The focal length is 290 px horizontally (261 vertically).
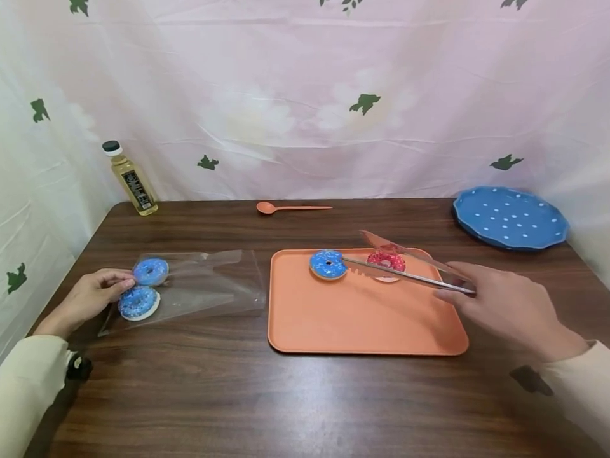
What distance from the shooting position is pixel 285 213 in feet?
2.246

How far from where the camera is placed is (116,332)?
46.5cm

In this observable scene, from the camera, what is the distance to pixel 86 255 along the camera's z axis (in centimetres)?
57.9

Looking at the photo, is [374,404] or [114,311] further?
[114,311]

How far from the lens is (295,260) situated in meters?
0.572

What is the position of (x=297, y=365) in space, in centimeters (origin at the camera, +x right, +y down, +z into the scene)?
(-1.2, 22.9, 44.6)

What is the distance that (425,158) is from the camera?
660 mm

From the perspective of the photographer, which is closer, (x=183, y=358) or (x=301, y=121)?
(x=183, y=358)

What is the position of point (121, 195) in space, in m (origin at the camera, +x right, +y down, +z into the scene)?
(-0.485, -0.100, 0.720)

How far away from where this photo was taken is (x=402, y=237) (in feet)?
2.111

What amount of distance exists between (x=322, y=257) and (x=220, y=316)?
0.217 meters

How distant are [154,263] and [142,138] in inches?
11.57

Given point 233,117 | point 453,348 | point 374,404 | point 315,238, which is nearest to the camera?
point 374,404

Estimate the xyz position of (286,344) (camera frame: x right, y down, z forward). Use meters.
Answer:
(-0.031, 0.203, 0.463)

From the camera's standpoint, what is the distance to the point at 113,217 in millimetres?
673

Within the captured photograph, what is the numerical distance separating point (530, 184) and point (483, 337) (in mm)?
417

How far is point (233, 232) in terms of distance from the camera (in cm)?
63.9

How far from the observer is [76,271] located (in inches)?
21.59

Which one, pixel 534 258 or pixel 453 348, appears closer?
pixel 453 348

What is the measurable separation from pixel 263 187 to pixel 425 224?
36.6 centimetres

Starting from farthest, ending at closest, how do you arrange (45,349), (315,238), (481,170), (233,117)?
1. (481,170)
2. (315,238)
3. (233,117)
4. (45,349)

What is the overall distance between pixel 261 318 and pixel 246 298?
2.03 inches

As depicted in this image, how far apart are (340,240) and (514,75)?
0.415m
